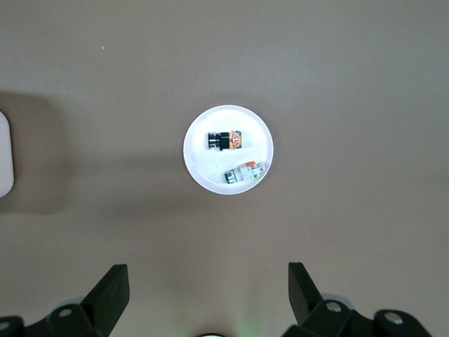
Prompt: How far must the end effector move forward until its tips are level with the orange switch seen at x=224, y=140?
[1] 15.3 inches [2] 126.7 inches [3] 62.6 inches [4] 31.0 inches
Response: [1]

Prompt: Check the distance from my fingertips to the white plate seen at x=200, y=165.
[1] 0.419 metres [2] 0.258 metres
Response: [1]

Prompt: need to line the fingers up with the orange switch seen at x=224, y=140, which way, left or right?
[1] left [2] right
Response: [2]

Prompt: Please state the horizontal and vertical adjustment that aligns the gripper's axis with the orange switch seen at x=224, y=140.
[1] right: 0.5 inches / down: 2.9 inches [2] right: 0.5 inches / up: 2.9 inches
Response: [2]

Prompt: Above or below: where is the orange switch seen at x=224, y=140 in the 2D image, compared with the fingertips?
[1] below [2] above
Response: [2]

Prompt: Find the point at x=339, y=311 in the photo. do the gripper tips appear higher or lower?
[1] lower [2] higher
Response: [2]

